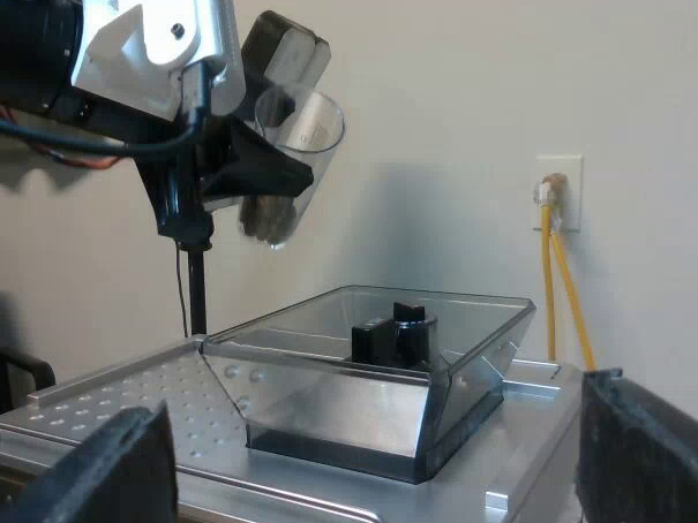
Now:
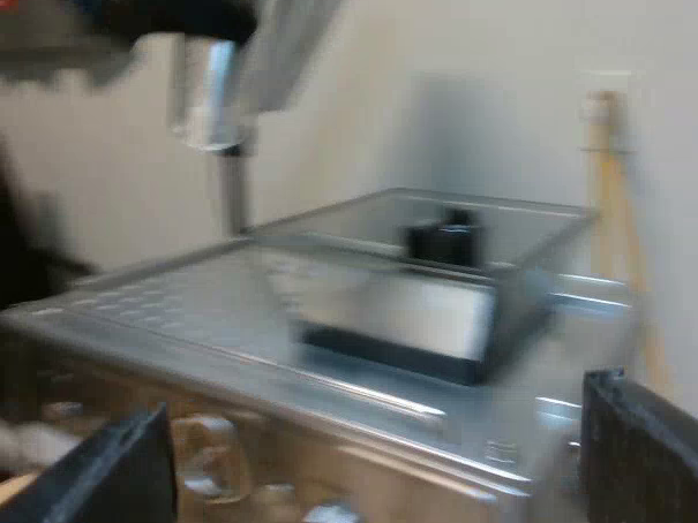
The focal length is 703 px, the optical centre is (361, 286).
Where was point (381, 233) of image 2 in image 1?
[333, 331]
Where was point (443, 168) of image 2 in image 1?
[402, 253]
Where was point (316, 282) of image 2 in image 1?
[265, 387]
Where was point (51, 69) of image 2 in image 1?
[15, 171]
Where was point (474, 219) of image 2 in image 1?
[423, 315]
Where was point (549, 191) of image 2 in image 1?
[505, 272]
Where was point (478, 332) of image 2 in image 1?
[422, 429]
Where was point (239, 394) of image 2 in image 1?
[188, 507]
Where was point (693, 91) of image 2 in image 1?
[632, 173]
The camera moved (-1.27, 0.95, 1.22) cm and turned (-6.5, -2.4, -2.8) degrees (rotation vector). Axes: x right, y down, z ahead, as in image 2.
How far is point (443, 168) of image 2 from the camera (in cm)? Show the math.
Match in image 1: (402, 253)
Lens distortion: small
Without the rotation = (402, 253) rotated by (6.5, 2.4, 2.8) degrees = (436, 175)
Shift in x = 436 - 443 = -7 px, too small to triangulate
Depth: about 127.9 cm
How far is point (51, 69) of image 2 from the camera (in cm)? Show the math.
Match in image 1: (15, 171)
Lens distortion: small
Without the rotation = (15, 171) rotated by (6.5, 2.4, 2.8) degrees = (50, 74)
Shift in y = 74 - 69 = 5 px, too small to triangulate
Depth: about 184.6 cm
